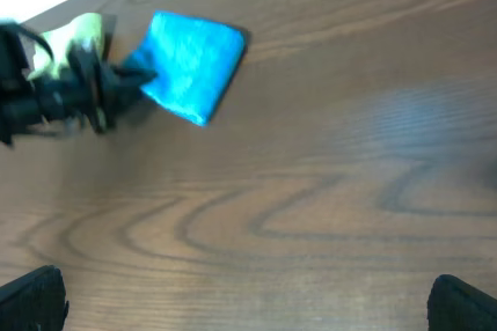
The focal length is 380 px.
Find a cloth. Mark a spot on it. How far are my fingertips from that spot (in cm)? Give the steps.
Where the fingertips would meet: pixel (243, 301), depth: about 9.5 cm
Cloth: pixel (190, 50), depth: about 50.5 cm
Forward = object depth - fingertip depth = 50.5 - 9.5 = 41.0 cm
Right of the fingertips: about -7.2 cm
Down from the fingertips: about -18.7 cm
Total distance = sqrt(forward^2 + right^2 + down^2) = sqrt(41.0^2 + (-7.2)^2 + (-18.7)^2) = 45.6 cm
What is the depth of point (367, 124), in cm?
39.4
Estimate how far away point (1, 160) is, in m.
0.706
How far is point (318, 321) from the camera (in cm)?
34.0
